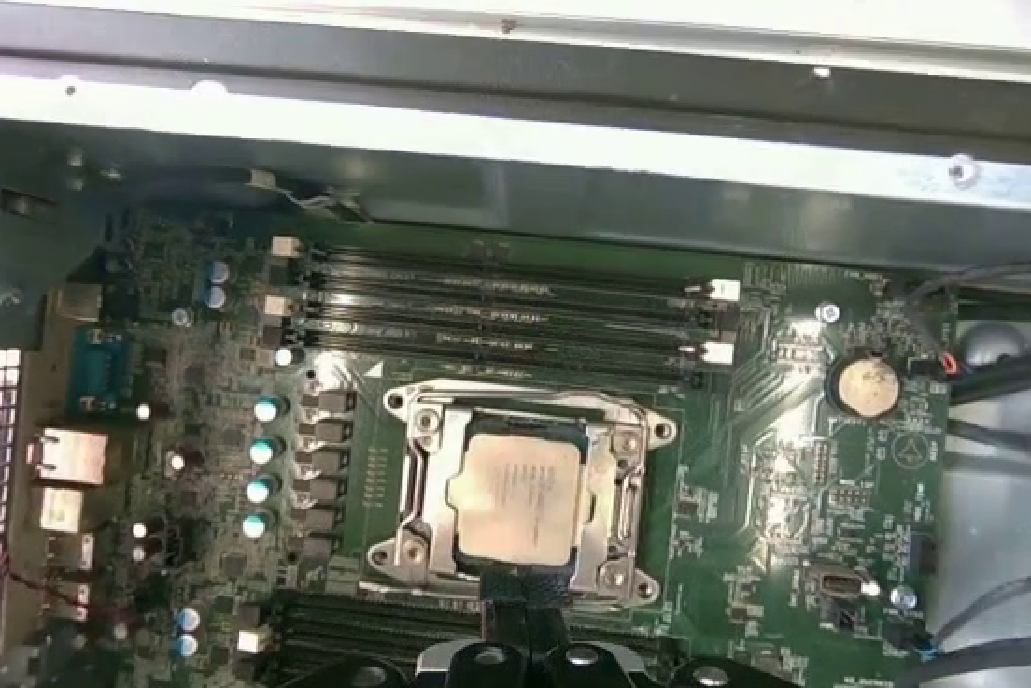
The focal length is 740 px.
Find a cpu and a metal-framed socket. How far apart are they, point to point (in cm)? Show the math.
Cpu: at (518, 492), depth ≈ 25.7 cm
Metal-framed socket: at (409, 511), depth ≈ 26.2 cm
Gap across the image ≈ 3.9 cm
Depth gap = 26.2 - 25.7 = 0.5 cm
Straight-line distance = √(gap across the image² + depth gap²) = √(3.9² + 0.5²) = 3.9 cm
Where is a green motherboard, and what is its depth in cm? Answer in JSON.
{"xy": [798, 485], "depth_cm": 25.8}
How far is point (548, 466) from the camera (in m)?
0.256
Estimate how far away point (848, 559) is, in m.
0.257
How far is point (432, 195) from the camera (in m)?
0.223
